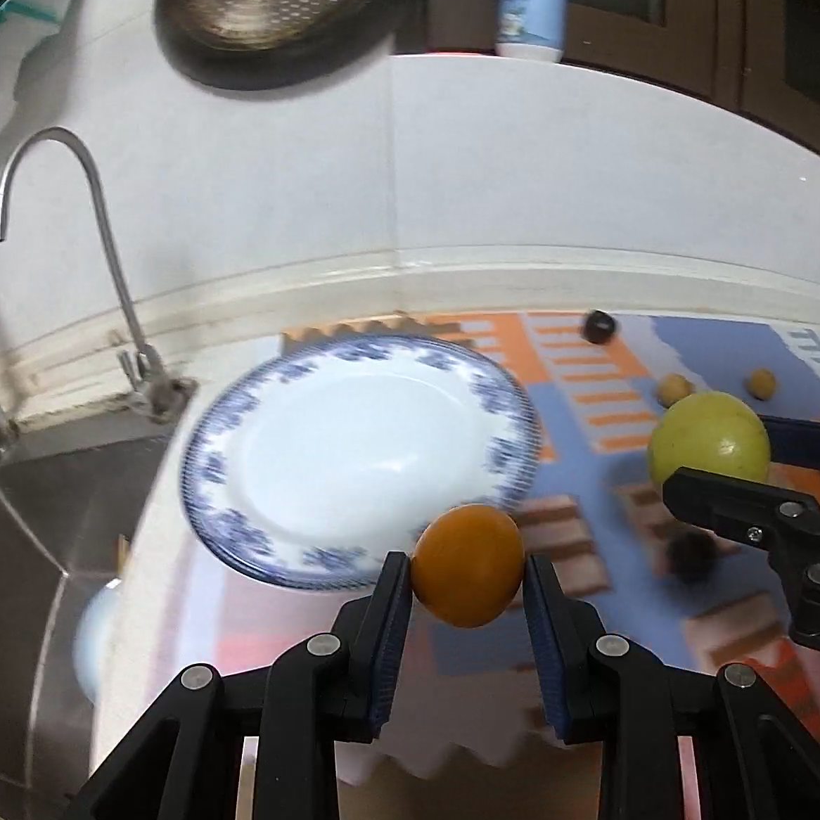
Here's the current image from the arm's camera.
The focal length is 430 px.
the small orange @ column 465, row 569 width across: 3.0 cm
est. distance the small orange @ column 465, row 569 to the green fruit @ column 712, row 432: 9.7 cm
the blue-patterned plate @ column 325, row 461 range from camera: 24.0 cm
measured depth of the small orange @ column 465, row 569: 11.1 cm
